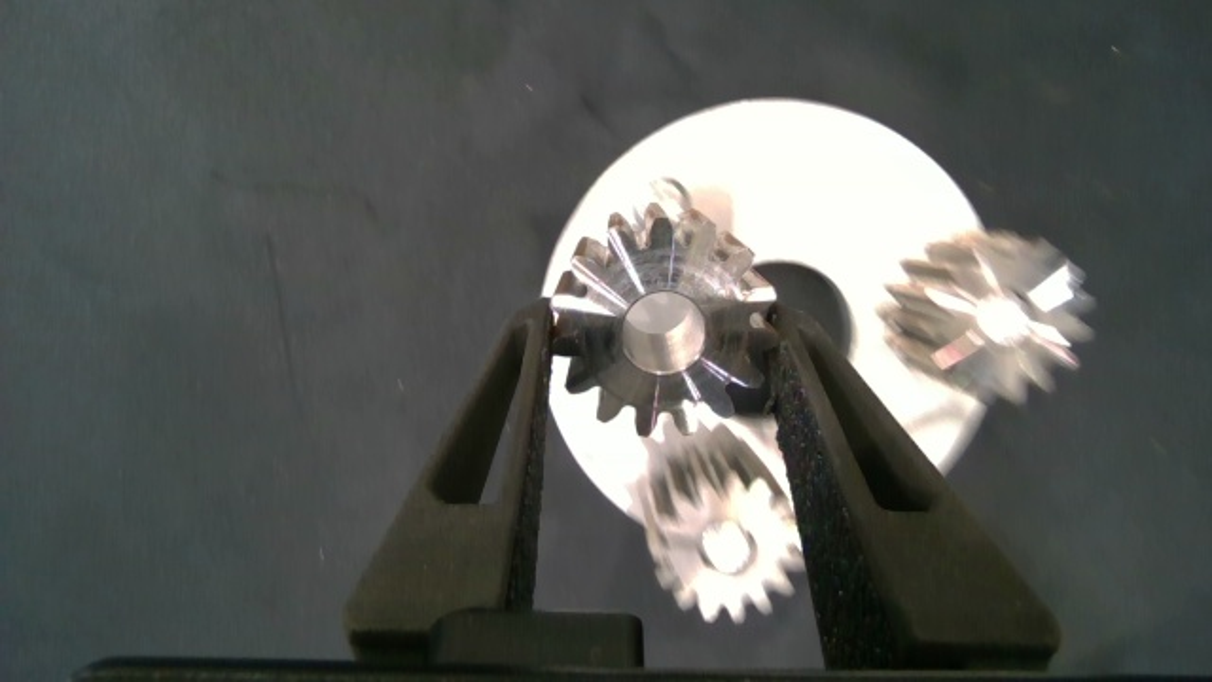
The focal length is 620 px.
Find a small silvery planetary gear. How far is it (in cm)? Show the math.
Location: (981, 321)
Edge pixels: (956, 383), (1024, 240)
Size in pixels = √((1024 - 956)² + (383 - 240)²) = 158 px
Real size ≈ 3.9 cm
Depth = focal length × real size / size in pixels = 620 × 3.9 / 158 = 15.3 cm
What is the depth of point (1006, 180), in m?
0.182
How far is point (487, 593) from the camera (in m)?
0.066
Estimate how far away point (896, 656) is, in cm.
6.4
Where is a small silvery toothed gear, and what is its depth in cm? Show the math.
Location: (716, 504)
Edge pixels: (700, 432), (741, 621)
Size in pixels = √((741 - 700)² + (621 - 432)²) = 193 px
Real size ≈ 5.4 cm
Depth = focal length × real size / size in pixels = 620 × 5.4 / 193 = 17.3 cm
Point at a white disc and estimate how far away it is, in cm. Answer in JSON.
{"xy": [805, 179], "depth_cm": 17.6}
